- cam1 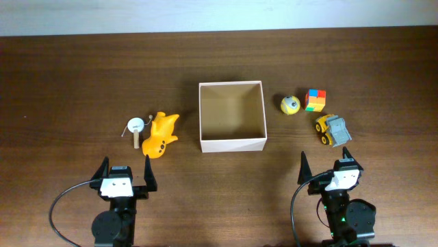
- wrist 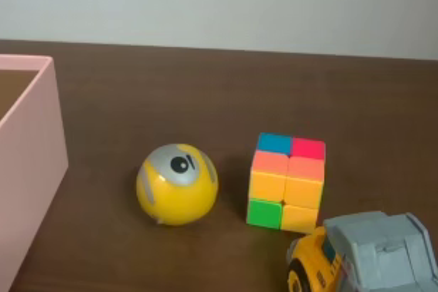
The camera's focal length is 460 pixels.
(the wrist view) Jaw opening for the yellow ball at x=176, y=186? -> 5.7cm
